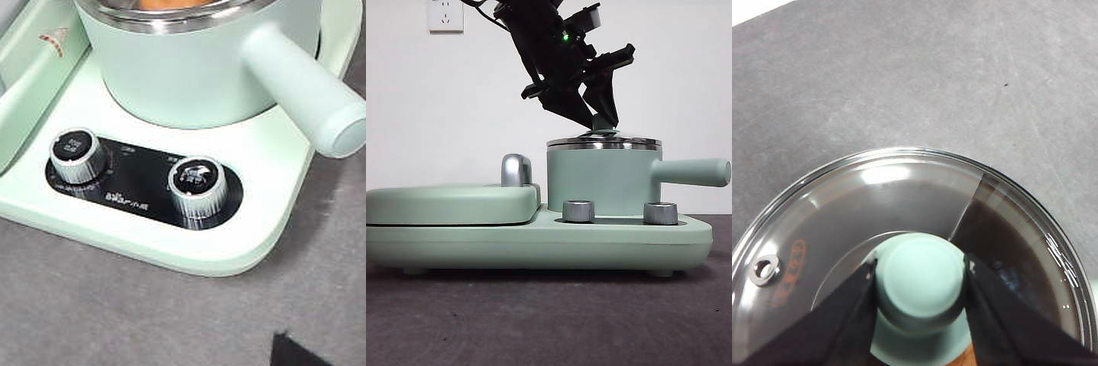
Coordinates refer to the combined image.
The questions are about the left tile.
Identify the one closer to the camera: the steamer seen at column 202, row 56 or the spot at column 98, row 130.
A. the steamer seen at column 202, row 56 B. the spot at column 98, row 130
A
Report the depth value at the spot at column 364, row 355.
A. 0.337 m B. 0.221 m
A
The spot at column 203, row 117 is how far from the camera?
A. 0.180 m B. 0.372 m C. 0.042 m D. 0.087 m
B
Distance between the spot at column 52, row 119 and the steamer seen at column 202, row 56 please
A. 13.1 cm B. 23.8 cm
A
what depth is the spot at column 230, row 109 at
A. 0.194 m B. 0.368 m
B
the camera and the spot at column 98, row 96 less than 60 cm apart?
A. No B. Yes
B
